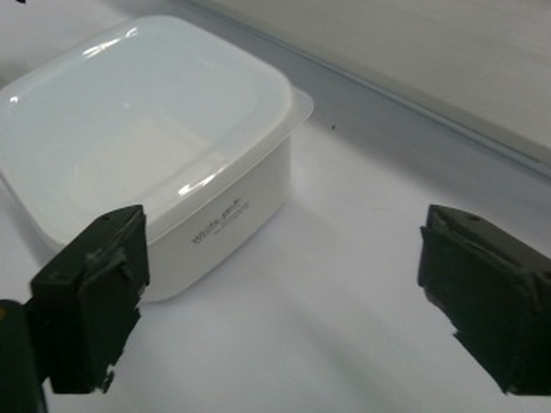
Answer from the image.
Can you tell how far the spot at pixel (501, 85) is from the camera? 21 cm
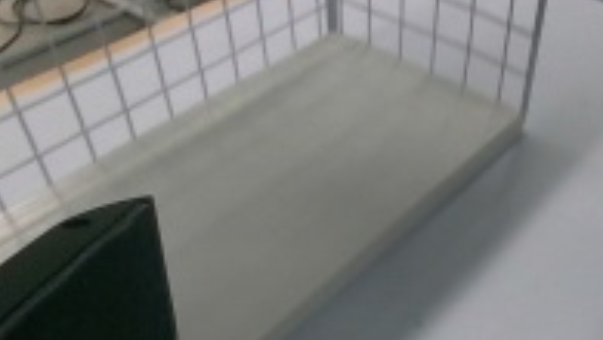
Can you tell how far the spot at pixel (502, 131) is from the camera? 37 cm
